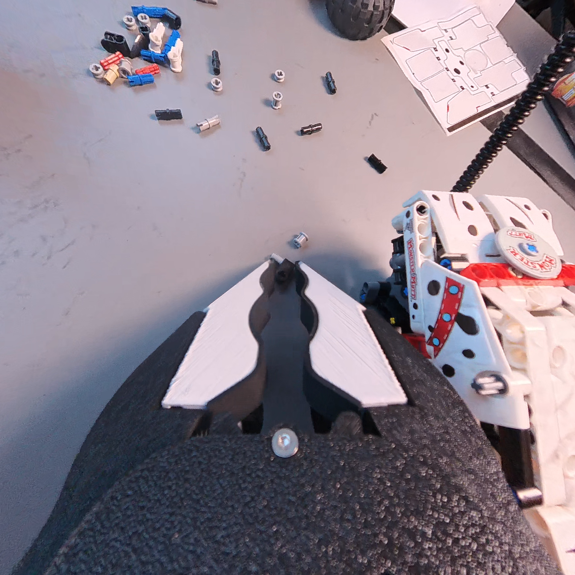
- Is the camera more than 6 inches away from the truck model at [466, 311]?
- nope
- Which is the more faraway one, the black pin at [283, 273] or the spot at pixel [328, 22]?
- the spot at pixel [328, 22]
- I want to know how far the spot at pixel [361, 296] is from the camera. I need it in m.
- 0.159 meters
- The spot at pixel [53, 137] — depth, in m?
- 0.146 meters
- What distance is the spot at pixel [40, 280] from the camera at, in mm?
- 130 millimeters
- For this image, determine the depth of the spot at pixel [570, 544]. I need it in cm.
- 7.2 centimeters
